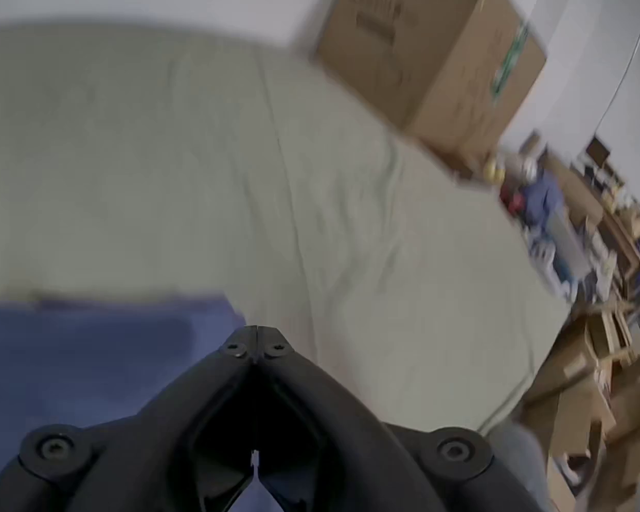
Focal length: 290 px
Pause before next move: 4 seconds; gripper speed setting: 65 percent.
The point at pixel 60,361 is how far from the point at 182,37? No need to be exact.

834 millimetres

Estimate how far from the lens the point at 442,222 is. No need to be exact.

528 millimetres

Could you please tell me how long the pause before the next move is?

The pause before the next move is 4 seconds.

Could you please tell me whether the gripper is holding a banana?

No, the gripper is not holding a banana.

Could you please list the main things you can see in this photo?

I can see a black gripper, a blue cloth, a pale greenish covered surface, cardboard boxes and a pile of clutter on the right.

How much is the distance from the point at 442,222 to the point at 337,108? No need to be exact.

371 millimetres

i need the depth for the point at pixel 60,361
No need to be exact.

136 millimetres

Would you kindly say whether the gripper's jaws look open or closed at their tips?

Closed at the tips.

